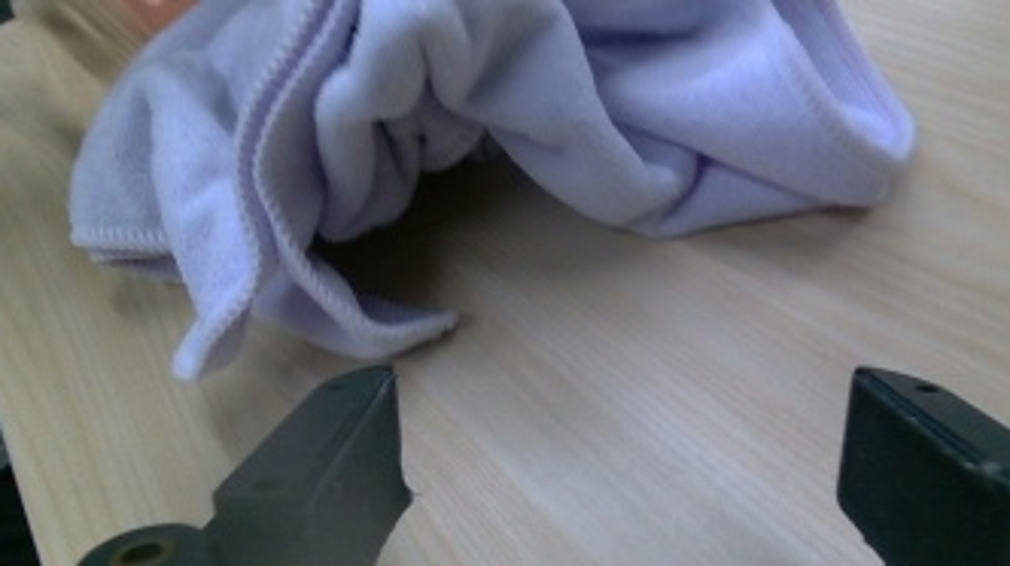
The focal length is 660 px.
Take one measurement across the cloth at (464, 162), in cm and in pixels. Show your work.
True size: about 27.2 cm
Opposite edges: (72, 201), (908, 119)
Size in pixels = sqrt((908 - 72)^2 + (201 - 119)^2) = 840 px
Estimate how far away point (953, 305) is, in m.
0.162
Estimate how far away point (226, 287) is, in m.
0.180
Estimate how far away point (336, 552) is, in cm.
7.2
